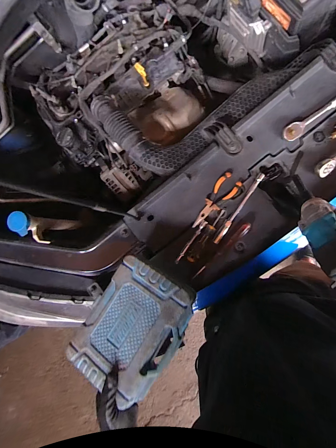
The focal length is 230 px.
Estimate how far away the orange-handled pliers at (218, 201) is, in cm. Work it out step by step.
Opposite edges: (232, 175), (192, 226)
Actual span across the line of sight ≈ 15.8 cm
Span in pixels = √((232 − 192)² + (226 − 175)²) = 65 px
Distance = focal length × actual span / span in pixels = 230 × 15.8 / 65 = 55.9 cm
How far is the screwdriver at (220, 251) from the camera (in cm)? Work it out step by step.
Opposite edges: (193, 277), (250, 228)
Actual span across the line of sight ≈ 18.1 cm
Span in pixels = √((250 − 193)² + (277 − 228)²) = 75 px
Distance = focal length × actual span / span in pixels = 230 × 18.1 / 75 = 55.5 cm
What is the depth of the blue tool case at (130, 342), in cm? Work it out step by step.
Opposite edges: (169, 279), (97, 390)
Actual span across the line of sight ≈ 26.0 cm
Span in pixels = √((169 − 97)² + (390 − 279)²) = 132 px
Distance = focal length × actual span / span in pixels = 230 × 26.0 / 132 = 45.3 cm
